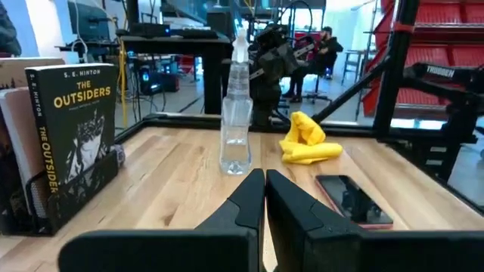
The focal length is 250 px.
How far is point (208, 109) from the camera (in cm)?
107.7
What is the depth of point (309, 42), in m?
0.57
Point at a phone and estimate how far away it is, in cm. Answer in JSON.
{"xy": [352, 203], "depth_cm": 40.9}
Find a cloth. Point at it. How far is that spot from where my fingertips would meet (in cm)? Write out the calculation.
Where the fingertips would meet: pixel (266, 181), depth ≈ 11.0 cm
Cloth: pixel (305, 148), depth ≈ 55.6 cm
Ahead = object depth - fingertip depth = 55.6 - 11.0 = 44.6 cm
Right of the fingertips ≈ 12.9 cm
Down from the fingertips ≈ 0.4 cm
Total distance = sqrt(ahead^2 + right^2 + down^2) = sqrt(44.6^2 + 12.9^2 + 0.4^2) = 46.4 cm
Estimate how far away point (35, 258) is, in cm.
29.1
